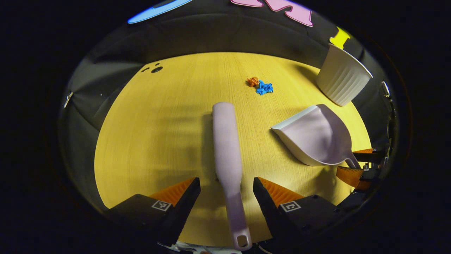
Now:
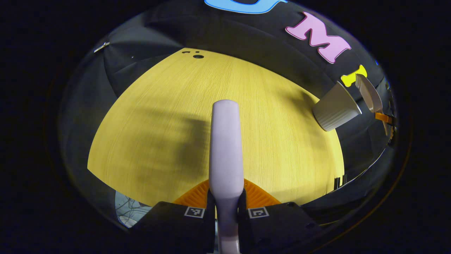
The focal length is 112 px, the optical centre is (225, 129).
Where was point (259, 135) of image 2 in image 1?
[253, 156]
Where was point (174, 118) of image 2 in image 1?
[144, 164]
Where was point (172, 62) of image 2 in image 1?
[132, 89]
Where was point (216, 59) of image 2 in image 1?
[177, 64]
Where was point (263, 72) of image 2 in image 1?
[239, 58]
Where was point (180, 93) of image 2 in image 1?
[141, 129]
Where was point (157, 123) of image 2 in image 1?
[133, 173]
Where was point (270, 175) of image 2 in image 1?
hidden
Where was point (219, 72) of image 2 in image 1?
[181, 80]
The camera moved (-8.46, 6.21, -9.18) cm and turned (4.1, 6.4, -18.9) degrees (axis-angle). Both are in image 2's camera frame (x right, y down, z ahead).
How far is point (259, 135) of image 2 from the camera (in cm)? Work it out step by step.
In image 1: (253, 156)
Lens distortion: too large to triangulate
Estimated depth ≈ 29.0 cm
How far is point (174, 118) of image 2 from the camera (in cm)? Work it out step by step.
In image 1: (144, 164)
Lens distortion: too large to triangulate
Estimated depth ≈ 24.5 cm
